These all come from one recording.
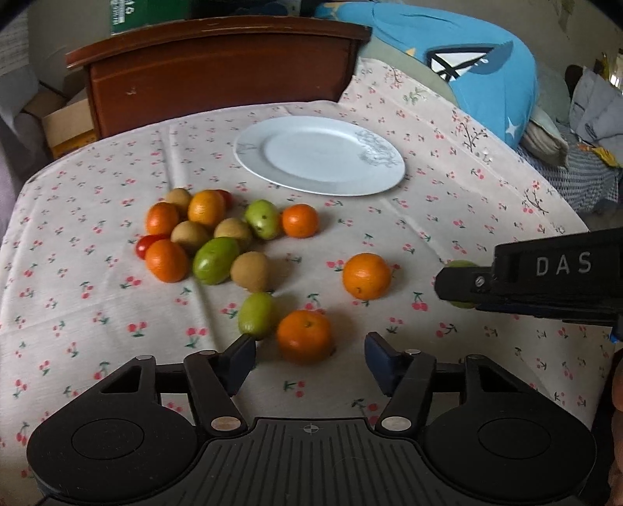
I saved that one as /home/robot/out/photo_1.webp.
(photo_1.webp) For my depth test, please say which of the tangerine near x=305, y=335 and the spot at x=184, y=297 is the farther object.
The spot at x=184, y=297.
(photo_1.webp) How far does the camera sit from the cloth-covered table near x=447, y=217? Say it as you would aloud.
Eleven inches.
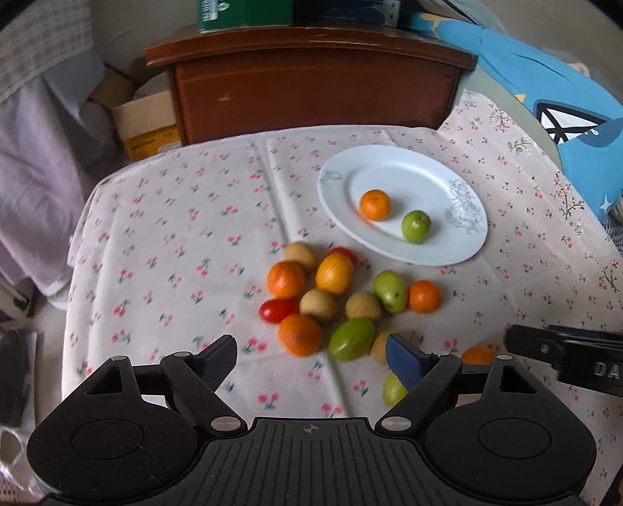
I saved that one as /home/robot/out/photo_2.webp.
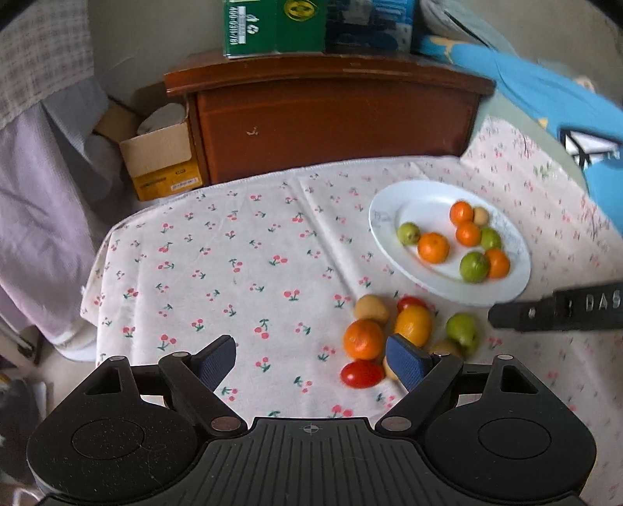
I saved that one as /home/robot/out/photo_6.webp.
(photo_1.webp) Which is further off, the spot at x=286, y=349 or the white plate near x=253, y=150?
The white plate near x=253, y=150.
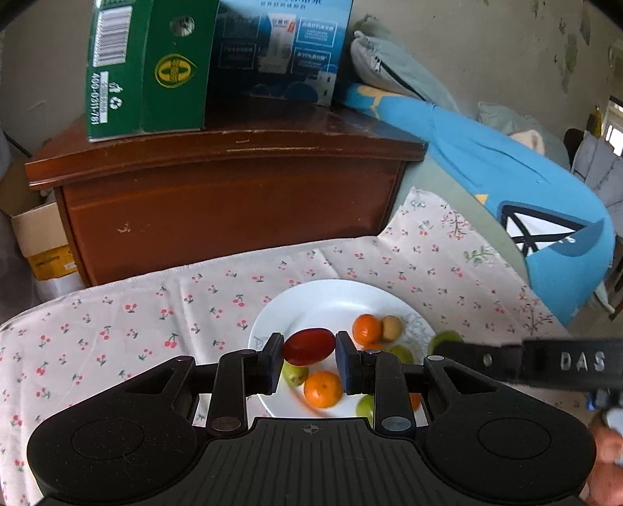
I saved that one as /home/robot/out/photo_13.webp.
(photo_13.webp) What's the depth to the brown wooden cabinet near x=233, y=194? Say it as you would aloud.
Twelve inches.
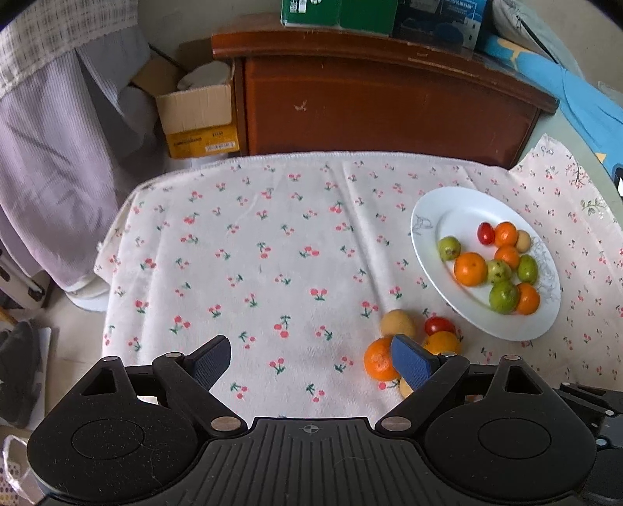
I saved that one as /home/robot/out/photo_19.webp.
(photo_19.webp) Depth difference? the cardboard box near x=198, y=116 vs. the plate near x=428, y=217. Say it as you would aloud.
Four inches.
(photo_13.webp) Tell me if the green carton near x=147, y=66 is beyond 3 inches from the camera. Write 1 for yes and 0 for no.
1
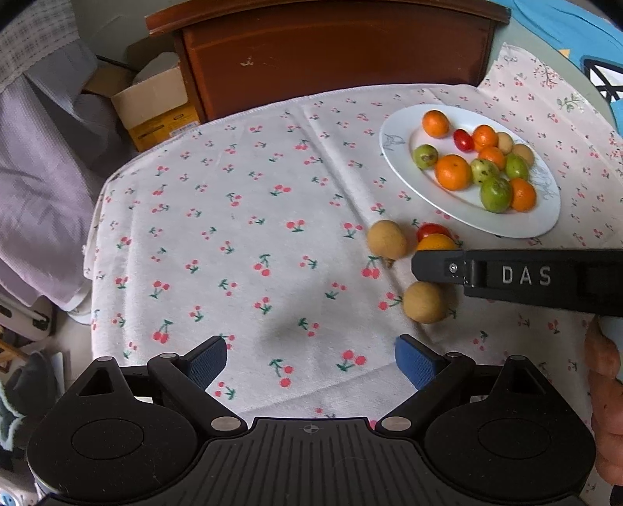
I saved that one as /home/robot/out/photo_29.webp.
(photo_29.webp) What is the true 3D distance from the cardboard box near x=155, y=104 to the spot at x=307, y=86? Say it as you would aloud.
Ten inches.
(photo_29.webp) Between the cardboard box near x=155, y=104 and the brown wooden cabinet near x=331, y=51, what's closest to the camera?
The brown wooden cabinet.
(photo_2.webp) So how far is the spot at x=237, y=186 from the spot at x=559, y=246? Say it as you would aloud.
Seventeen inches.
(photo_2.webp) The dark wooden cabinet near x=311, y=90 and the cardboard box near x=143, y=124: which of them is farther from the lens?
The cardboard box.
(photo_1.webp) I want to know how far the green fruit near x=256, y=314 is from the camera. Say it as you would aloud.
Six inches.
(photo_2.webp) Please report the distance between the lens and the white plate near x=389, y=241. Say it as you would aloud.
Eleven inches.
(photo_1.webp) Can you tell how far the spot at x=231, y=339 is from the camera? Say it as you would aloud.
Seven inches.
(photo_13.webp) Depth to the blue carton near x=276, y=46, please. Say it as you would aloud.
Fifteen inches.
